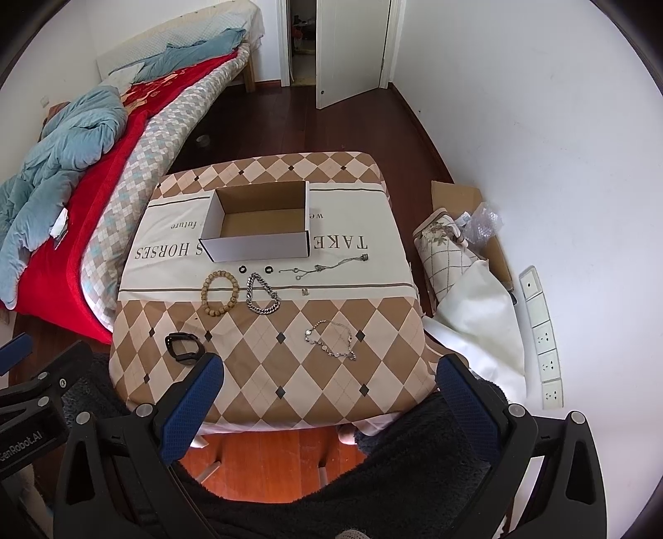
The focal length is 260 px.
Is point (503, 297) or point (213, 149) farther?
point (213, 149)

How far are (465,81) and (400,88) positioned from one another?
1028 mm

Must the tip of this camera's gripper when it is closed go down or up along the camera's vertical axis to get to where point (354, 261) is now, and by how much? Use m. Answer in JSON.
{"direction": "up", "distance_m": 0.073}

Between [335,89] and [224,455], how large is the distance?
2136 millimetres

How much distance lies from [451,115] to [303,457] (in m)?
1.592

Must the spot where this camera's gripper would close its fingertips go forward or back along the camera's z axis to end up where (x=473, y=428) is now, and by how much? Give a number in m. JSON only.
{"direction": "back", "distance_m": 0.060}

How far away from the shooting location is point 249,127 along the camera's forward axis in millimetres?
1411

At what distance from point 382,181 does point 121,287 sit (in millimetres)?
638

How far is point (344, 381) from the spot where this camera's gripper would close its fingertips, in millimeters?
251

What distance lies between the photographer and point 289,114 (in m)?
1.494

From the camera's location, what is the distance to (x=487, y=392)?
73mm

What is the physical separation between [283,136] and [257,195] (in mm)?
1157

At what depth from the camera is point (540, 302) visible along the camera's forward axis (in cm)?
58.7

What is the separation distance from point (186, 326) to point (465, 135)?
1257 mm

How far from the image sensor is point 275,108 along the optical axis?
5.067ft

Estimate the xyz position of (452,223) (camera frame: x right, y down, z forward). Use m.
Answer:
(0.413, -0.195, 0.774)

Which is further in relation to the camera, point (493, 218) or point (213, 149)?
point (213, 149)

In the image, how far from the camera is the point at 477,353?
60.6 cm

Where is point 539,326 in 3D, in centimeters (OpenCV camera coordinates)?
(64.6, 13.7, 58.1)

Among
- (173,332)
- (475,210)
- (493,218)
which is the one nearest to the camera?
(173,332)

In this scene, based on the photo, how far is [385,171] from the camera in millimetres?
1222

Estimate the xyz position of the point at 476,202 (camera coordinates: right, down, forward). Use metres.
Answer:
(0.564, -0.303, 0.832)

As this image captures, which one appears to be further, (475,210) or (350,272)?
(475,210)

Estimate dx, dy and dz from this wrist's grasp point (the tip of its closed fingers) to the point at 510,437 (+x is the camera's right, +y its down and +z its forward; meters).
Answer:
(0.052, 0.009, -0.079)

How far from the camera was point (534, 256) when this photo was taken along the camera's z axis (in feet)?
2.011

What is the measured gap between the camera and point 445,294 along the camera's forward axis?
713mm

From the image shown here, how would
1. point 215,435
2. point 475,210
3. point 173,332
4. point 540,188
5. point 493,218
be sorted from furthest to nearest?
point 475,210
point 493,218
point 215,435
point 540,188
point 173,332
